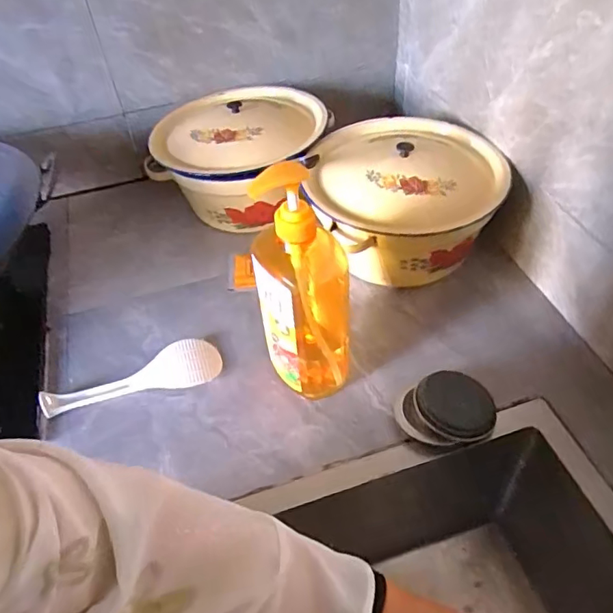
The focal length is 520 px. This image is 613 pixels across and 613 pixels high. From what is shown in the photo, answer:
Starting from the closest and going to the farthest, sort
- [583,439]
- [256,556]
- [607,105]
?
[256,556], [607,105], [583,439]

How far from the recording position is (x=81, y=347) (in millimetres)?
651

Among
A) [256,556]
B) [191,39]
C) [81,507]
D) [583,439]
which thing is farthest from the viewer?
[191,39]

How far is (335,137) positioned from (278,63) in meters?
0.19

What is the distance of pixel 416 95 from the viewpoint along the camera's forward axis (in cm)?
81.8

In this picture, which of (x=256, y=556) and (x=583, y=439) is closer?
(x=256, y=556)

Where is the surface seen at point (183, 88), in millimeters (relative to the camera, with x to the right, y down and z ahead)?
(-183, -325, 782)

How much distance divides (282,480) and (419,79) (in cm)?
62.6

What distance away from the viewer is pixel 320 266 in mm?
484

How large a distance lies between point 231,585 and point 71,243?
63.7 cm

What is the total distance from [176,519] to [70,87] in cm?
65.8

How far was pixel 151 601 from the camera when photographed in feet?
0.91

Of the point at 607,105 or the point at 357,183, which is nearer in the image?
the point at 607,105

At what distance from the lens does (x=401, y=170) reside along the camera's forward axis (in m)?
0.62

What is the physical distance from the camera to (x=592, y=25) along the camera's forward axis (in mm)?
485

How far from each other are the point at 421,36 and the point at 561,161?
0.33 metres

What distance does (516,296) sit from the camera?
68.5 cm

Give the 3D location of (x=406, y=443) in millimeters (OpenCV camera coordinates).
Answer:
(101, 139, 533)

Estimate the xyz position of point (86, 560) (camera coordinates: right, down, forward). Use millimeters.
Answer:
(-107, 123, 254)

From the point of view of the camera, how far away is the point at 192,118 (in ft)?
2.43

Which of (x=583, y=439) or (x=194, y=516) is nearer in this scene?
(x=194, y=516)

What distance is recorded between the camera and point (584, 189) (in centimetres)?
55.2

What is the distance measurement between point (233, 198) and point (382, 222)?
0.21 m
